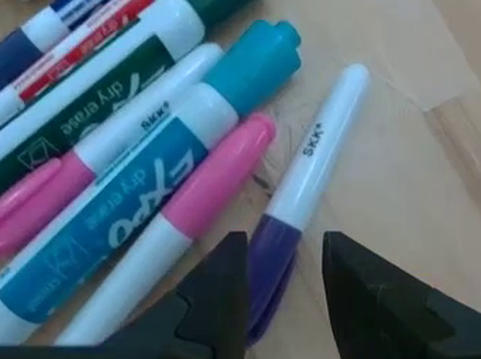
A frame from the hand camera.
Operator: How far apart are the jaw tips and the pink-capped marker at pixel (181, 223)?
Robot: roughly 3.0 centimetres
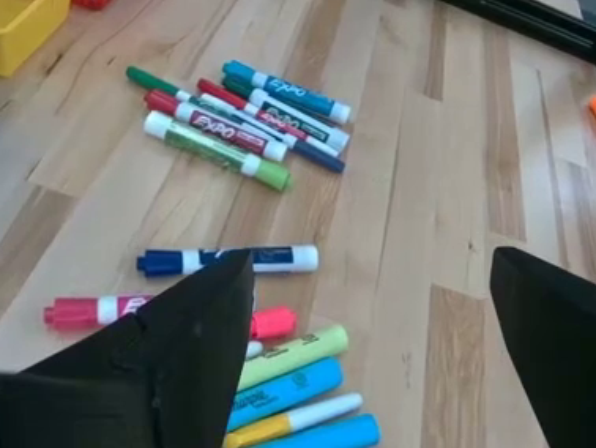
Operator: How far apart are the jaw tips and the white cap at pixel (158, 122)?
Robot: roughly 31.9 centimetres
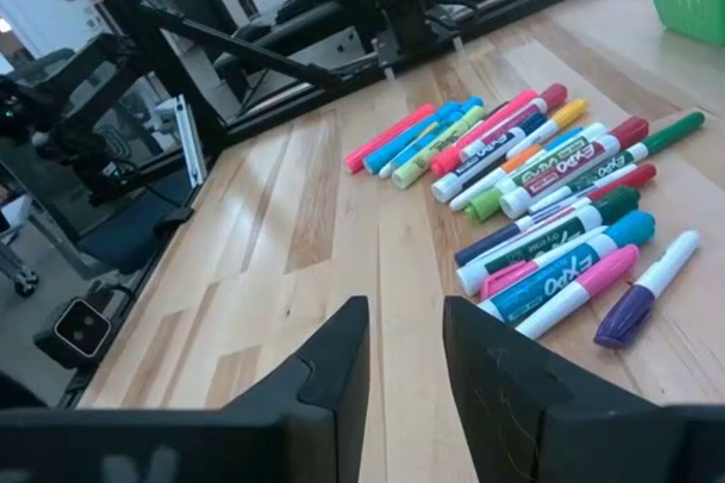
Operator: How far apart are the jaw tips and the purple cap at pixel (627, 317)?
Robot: roughly 16.3 centimetres
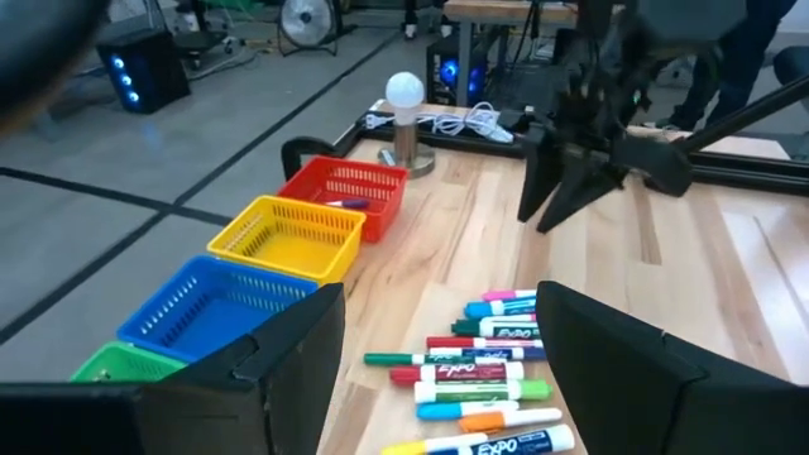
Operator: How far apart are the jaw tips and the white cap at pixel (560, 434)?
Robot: roughly 28.3 centimetres
